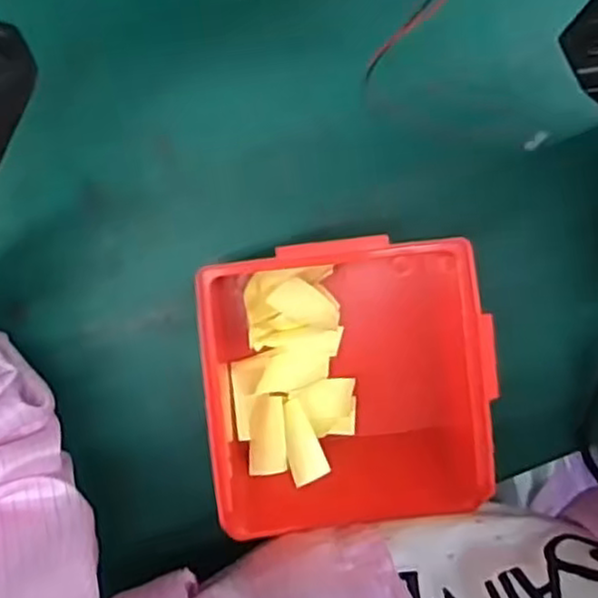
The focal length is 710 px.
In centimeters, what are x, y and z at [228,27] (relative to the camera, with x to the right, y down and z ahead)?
(-3.5, -13.6, 35.4)

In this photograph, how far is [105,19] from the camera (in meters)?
0.35

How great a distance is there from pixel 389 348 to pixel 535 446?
9.8 cm

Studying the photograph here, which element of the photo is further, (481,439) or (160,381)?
(160,381)

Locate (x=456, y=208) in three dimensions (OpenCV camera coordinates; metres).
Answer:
(0.083, -0.048, 0.378)

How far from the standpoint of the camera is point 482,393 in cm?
31.7

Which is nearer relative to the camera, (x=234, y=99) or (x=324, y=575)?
(x=324, y=575)

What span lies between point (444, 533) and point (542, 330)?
0.397 ft

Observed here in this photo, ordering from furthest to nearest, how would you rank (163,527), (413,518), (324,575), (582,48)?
(163,527)
(413,518)
(324,575)
(582,48)

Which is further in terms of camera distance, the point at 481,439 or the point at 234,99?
the point at 234,99

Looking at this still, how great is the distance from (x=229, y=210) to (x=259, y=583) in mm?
184

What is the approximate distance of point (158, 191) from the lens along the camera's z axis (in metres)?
0.37

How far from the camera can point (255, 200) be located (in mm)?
376

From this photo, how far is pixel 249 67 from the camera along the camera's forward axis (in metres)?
0.36

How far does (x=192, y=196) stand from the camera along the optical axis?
37.2cm

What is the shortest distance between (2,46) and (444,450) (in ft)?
0.89

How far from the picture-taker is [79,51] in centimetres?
34.9

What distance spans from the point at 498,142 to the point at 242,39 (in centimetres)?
13.9

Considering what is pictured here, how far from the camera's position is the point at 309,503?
354 mm

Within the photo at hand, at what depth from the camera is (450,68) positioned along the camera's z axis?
35.6 cm

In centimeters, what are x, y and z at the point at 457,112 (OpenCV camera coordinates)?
(8.1, -9.5, 36.2)

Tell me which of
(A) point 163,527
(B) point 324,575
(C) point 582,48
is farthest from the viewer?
(A) point 163,527

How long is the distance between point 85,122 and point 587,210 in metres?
0.26
